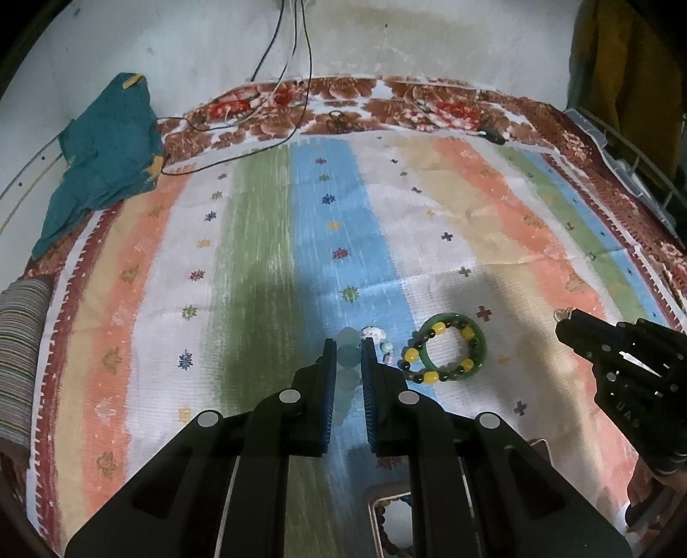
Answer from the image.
Along the camera's viewing axis, the tan box at <378, 506> is 156mm out.
The distance between the lens and the spot at <187, 257> is 315mm.
Checking the spot at <369, 278> against the spot at <381, 438>, the one with less depth is the spot at <381, 438>.
